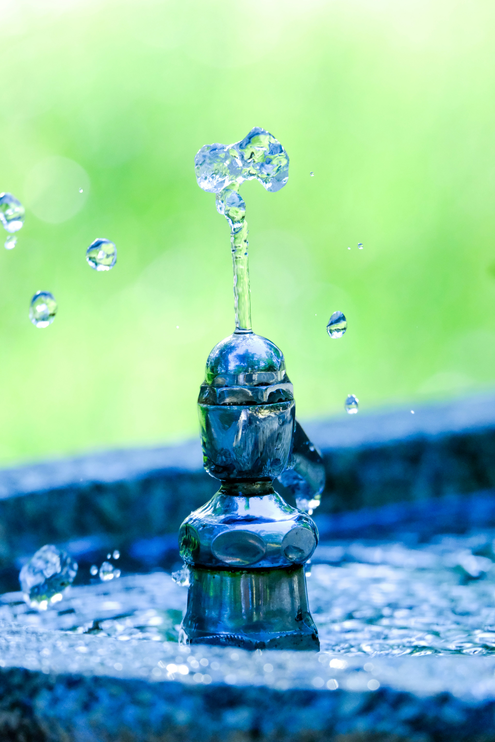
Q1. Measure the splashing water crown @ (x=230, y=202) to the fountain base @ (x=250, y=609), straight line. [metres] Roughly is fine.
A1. 0.10 m

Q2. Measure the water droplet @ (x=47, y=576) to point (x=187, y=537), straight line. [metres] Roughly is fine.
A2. 0.10 m

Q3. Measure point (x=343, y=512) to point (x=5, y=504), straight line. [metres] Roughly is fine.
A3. 0.13 m

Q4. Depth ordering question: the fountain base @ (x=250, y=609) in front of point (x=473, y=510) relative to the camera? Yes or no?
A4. yes

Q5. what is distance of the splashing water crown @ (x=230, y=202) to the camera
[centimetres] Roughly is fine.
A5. 35 cm

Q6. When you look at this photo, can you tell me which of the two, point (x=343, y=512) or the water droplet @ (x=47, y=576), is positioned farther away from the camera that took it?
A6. point (x=343, y=512)

